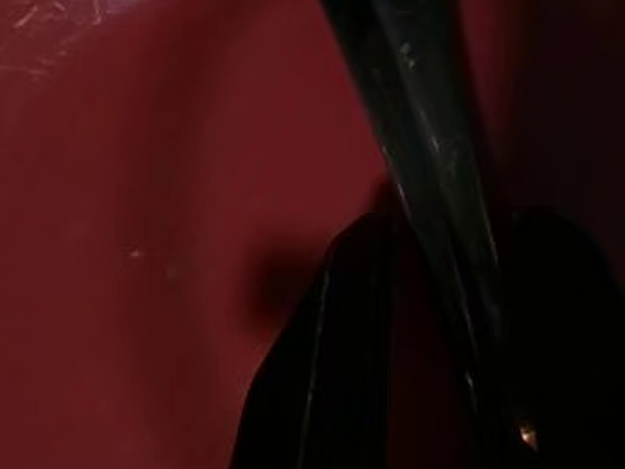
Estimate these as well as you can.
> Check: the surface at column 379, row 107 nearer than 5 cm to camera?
no
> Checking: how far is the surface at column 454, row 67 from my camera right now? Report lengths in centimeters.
about 10.0 cm
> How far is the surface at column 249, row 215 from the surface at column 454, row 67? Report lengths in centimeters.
about 4.2 cm
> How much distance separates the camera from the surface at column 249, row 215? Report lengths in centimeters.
about 12.2 cm
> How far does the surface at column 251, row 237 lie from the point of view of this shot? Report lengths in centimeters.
about 12.4 cm
